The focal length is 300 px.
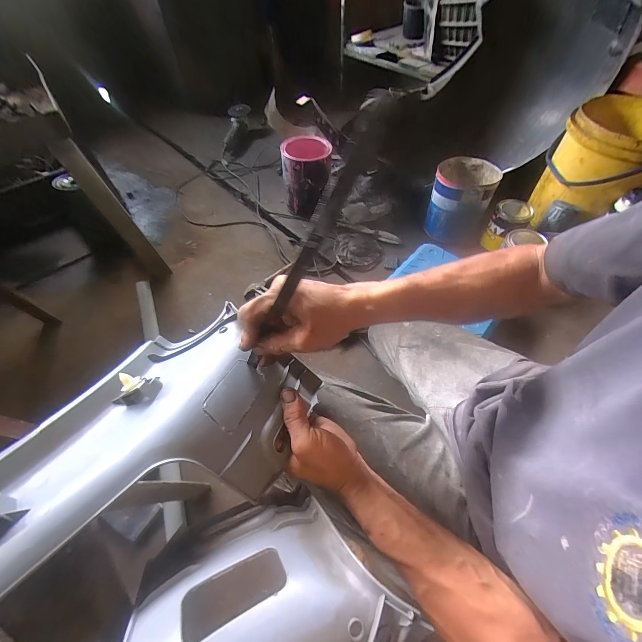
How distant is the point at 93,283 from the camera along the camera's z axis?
33.61 inches

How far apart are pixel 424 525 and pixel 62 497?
294 mm

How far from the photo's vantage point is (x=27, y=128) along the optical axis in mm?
609

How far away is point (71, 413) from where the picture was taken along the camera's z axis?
0.855 ft

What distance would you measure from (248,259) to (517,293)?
767mm

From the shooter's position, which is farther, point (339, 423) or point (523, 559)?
point (339, 423)

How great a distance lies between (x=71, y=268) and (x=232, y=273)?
1.742 feet

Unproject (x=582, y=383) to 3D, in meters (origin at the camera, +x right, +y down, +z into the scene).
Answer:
(0.231, 0.055, 0.262)

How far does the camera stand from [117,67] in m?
1.225

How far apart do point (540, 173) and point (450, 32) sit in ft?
1.771

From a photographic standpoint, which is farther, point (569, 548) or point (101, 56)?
point (101, 56)

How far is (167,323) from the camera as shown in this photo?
796mm

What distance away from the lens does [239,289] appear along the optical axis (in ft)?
2.874

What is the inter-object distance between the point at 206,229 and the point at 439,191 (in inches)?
29.28

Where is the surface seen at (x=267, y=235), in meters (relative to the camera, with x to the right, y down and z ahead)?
(-0.175, -0.280, 0.978)

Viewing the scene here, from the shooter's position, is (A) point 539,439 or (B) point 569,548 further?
(A) point 539,439

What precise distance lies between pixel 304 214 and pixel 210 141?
647mm

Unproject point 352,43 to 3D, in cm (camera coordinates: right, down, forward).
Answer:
(12.5, -111.1, 119.2)

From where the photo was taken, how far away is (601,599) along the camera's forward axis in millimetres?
159

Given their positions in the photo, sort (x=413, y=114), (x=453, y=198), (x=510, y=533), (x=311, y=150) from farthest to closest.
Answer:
(x=413, y=114), (x=311, y=150), (x=453, y=198), (x=510, y=533)

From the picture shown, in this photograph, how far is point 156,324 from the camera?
2.567 feet

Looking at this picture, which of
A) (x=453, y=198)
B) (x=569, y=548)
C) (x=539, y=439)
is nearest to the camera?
(x=569, y=548)

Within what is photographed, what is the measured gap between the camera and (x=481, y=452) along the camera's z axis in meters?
0.336
